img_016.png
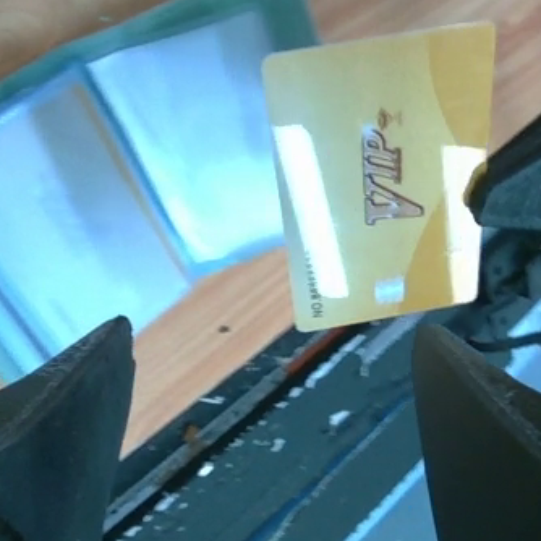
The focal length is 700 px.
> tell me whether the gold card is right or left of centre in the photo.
Right
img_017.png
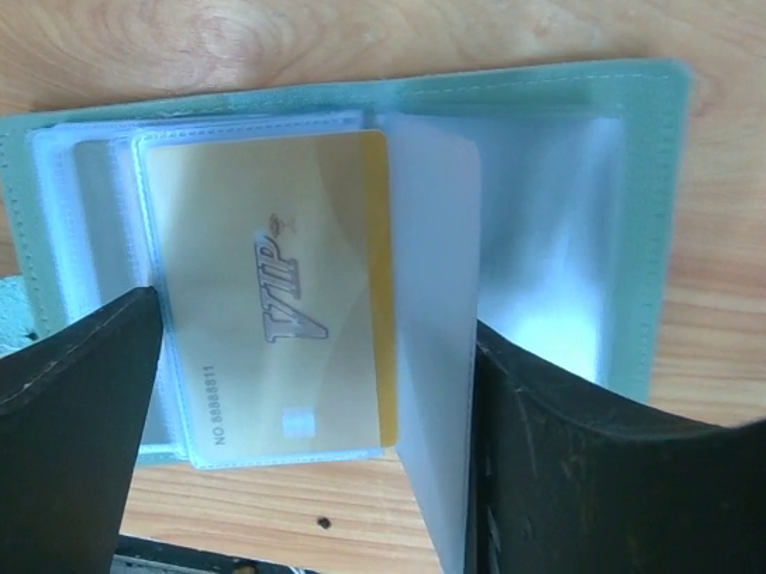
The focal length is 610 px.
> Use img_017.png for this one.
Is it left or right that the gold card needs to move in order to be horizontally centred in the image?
Right
